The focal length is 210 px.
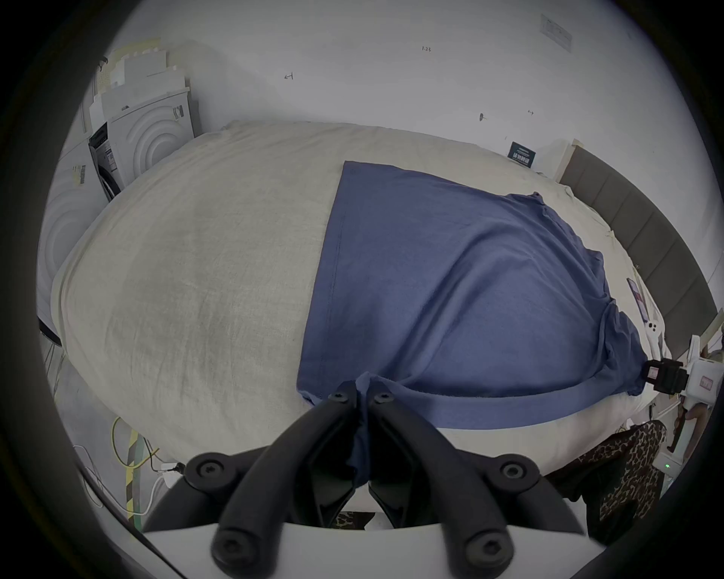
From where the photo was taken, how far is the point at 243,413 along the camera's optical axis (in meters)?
0.129

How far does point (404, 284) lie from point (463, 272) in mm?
81

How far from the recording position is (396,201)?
0.316 meters

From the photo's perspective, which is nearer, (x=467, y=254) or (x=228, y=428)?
(x=228, y=428)

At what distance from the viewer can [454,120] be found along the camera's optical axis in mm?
779

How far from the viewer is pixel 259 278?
204 millimetres

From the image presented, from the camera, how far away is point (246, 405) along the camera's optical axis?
0.133 meters

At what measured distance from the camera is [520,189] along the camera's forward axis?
0.491 meters

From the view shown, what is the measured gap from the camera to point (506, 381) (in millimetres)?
159

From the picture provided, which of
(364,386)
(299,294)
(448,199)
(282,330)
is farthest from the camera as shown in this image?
(448,199)

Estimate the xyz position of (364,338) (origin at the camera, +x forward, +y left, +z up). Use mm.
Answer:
(176, -2, -41)

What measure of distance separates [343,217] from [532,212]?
16.46 inches

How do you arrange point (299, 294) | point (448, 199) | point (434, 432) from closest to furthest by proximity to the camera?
point (434, 432) → point (299, 294) → point (448, 199)

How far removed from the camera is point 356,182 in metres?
0.338

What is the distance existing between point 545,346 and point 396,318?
0.186 m

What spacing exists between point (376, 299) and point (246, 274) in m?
0.138

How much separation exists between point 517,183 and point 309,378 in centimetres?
77.7

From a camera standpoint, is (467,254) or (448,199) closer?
(467,254)

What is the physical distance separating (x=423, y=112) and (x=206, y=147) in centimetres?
96.7

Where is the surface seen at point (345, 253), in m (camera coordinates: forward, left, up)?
(0.234, 0.019, 0.040)

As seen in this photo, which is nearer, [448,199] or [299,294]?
[299,294]

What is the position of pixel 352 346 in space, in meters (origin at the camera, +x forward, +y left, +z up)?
(0.171, 0.008, -0.046)

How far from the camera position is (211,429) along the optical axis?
11.6cm
